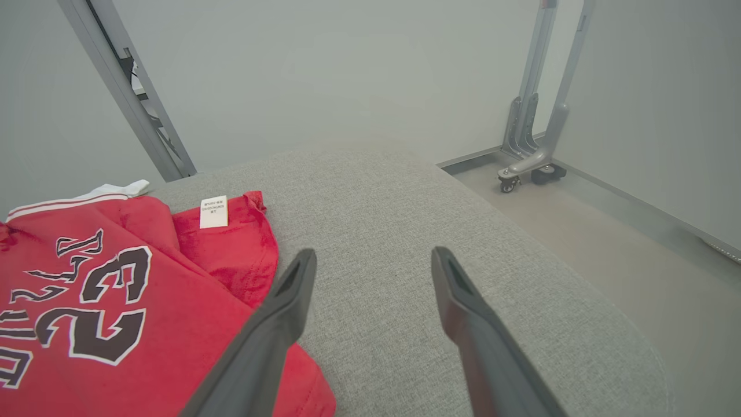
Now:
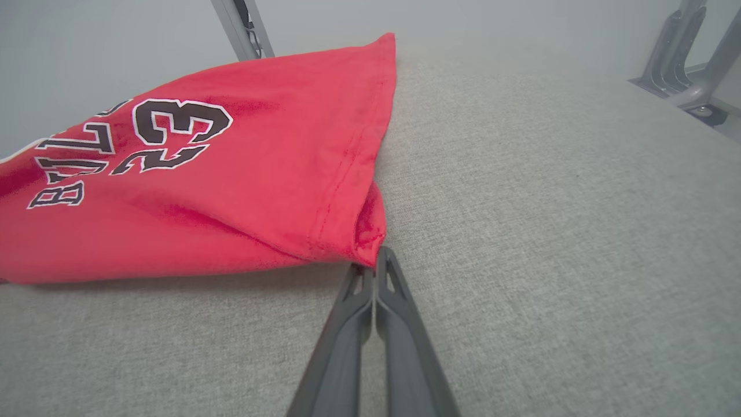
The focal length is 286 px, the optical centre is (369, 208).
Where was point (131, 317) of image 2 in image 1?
out of view
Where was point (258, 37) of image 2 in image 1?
[167, 134]
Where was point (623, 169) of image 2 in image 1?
[425, 268]
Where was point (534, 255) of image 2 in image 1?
[356, 347]
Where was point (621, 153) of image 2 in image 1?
[426, 254]
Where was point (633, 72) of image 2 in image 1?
[495, 141]
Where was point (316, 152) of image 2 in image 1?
[202, 278]
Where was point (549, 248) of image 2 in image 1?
[366, 339]
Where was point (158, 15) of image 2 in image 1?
[58, 115]
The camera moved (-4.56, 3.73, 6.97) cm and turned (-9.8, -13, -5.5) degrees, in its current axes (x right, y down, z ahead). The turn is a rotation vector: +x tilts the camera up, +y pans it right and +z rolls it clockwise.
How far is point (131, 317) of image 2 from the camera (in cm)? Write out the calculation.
Same point in image 1: out of view, so can't triangulate
Depth ~ 13.3 cm
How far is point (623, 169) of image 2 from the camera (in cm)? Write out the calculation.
Same point in image 1: (425, 268)
Lens distortion: too large to triangulate
Depth ~ 15.2 cm
